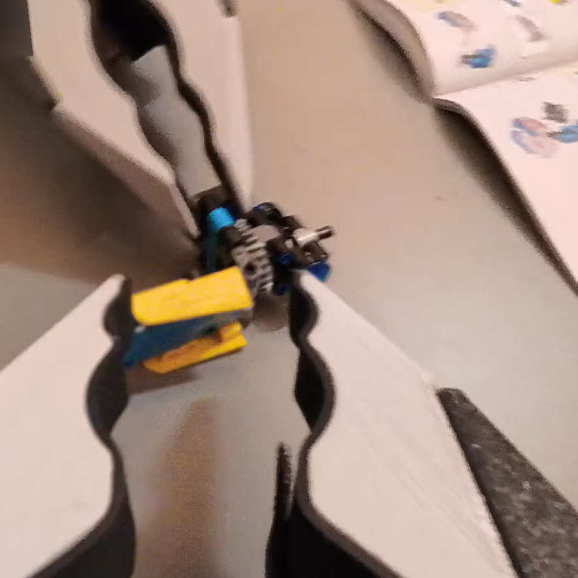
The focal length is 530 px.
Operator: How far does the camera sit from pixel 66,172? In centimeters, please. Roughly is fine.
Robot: Roughly 24 cm.
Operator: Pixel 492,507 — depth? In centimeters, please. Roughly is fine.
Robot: Roughly 7 cm.
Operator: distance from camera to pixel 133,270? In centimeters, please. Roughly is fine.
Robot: Roughly 21 cm.
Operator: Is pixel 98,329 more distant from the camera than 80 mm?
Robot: Yep.
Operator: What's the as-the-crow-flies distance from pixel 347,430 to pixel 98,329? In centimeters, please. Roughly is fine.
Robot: Roughly 5 cm.
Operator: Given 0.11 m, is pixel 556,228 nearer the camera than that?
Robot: Nope.
